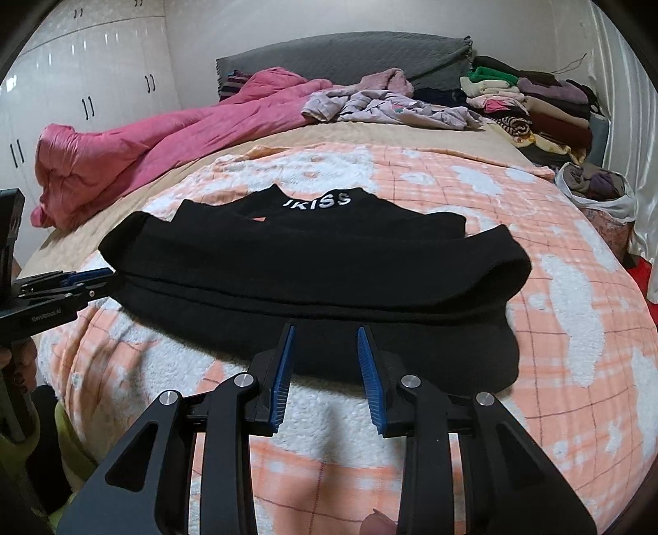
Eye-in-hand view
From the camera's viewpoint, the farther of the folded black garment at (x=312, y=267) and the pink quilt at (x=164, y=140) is the pink quilt.
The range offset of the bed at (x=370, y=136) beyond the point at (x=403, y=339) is 20 inches.
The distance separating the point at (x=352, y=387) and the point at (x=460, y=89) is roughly 78 inches.
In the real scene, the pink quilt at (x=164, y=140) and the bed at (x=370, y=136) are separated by 31 inches, point to point.
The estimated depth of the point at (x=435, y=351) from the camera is 6 inches.
